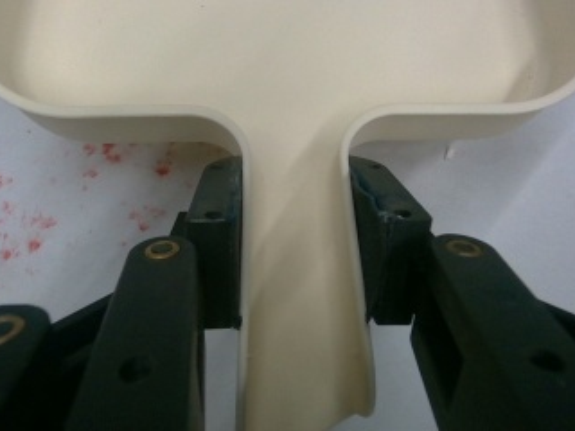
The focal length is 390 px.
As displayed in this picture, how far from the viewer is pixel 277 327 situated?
97 mm

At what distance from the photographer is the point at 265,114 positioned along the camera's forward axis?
117 mm

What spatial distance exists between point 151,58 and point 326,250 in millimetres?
82

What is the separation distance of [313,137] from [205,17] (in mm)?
58

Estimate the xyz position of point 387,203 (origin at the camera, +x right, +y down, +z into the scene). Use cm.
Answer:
(2.1, -0.2, 8.1)

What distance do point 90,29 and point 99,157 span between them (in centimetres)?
4.2

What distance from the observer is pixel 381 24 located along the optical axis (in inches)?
5.10

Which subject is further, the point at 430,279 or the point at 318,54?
the point at 318,54

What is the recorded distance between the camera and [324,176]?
10.9cm

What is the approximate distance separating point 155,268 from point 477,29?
0.128 m

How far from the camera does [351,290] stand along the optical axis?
0.310 feet

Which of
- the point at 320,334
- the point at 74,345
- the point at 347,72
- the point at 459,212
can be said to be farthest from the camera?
the point at 459,212

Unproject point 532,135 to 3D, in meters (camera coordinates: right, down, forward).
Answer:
(0.091, -0.030, 0.147)

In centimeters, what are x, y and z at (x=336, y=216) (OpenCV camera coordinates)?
(1.3, 0.0, 10.2)

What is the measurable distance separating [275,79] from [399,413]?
0.121 meters

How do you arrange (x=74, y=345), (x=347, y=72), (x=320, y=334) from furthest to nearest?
(x=347, y=72), (x=320, y=334), (x=74, y=345)

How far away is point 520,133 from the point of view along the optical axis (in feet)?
0.483

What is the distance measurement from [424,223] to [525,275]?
0.302ft

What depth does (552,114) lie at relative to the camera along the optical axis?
0.487ft

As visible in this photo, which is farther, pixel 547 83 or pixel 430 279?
pixel 547 83

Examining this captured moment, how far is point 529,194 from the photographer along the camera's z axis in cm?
14.6

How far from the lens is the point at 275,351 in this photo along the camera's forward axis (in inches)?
3.74
